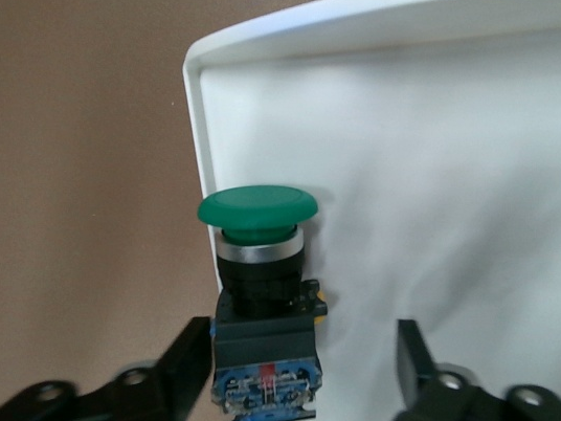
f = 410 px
* **shift to point the fingers at the green-capped button at (x=257, y=282):** left by 14 mm; up by 33 mm
